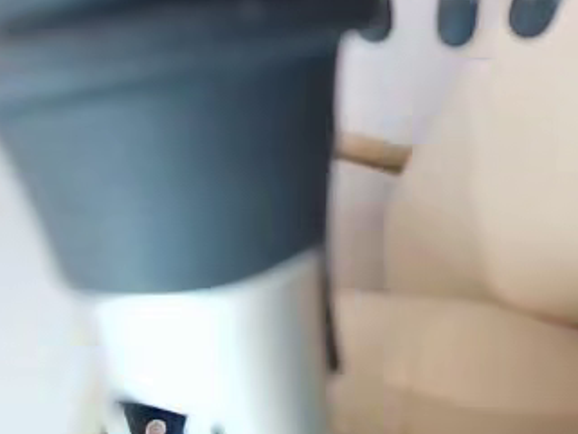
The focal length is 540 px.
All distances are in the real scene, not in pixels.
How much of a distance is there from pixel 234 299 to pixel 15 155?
0.030m

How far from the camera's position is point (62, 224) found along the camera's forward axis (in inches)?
2.67

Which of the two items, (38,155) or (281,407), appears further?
(281,407)

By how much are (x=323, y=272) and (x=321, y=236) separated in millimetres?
12

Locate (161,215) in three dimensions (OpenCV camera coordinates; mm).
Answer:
(-14, 0, 62)

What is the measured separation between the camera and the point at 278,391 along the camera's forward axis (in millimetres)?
88

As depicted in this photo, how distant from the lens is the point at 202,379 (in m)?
0.077

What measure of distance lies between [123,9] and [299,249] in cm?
3.2

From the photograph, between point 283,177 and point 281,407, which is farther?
point 281,407

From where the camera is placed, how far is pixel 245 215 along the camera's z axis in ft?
0.197

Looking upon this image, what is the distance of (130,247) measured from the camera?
6.5cm

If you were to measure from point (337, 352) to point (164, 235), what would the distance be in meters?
0.048

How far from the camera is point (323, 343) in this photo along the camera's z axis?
9.0 centimetres

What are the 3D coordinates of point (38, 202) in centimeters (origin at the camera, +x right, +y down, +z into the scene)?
(-3.0, -0.2, 7.0)

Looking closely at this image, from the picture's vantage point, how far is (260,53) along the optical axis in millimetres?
52

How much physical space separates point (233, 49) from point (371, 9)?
0.017 meters

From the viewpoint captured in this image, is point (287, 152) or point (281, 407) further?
point (281, 407)

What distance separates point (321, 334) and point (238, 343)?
19 mm

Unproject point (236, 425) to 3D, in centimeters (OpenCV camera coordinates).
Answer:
(-0.8, 3.2, 8.9)

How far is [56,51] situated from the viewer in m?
0.054

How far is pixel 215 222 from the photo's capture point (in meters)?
0.061
